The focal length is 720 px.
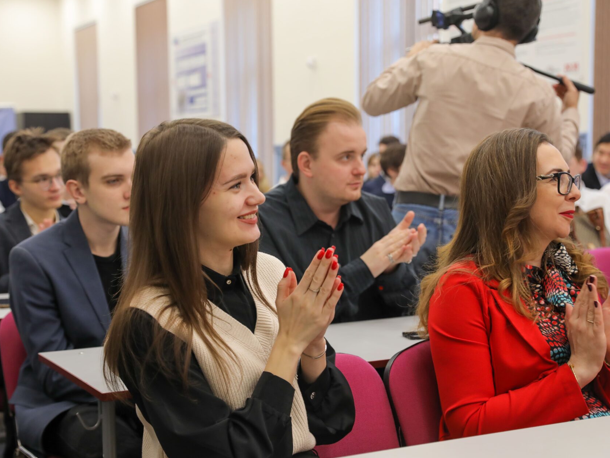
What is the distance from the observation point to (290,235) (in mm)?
2470

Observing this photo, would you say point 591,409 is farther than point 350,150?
No

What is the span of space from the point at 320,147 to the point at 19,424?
4.22 ft

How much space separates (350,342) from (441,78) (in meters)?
1.32

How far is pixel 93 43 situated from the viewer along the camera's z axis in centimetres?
1251

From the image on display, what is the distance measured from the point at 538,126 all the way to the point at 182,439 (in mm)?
2221

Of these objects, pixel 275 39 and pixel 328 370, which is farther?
pixel 275 39

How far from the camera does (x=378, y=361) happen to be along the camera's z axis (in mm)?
1820

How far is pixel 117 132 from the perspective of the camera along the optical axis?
2.49 meters

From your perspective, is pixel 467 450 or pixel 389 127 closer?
pixel 467 450

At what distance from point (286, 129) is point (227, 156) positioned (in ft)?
23.2

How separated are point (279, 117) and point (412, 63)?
220 inches

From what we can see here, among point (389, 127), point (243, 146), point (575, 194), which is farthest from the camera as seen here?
point (389, 127)

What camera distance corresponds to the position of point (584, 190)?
4901 millimetres

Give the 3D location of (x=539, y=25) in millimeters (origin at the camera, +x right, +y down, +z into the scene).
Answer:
(1847, -1596, 5738)

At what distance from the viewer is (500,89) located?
9.52 ft

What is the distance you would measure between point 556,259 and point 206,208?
91 cm

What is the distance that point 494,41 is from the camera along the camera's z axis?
2913 millimetres

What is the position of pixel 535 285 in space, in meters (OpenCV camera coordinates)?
(0.53, 0.13, 1.67)

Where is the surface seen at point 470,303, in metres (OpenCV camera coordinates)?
(0.35, 0.16, 1.54)

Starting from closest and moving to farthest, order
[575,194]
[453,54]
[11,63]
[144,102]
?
1. [575,194]
2. [453,54]
3. [144,102]
4. [11,63]

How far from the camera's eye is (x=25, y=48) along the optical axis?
44.2 feet

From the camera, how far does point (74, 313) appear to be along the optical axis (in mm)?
2137
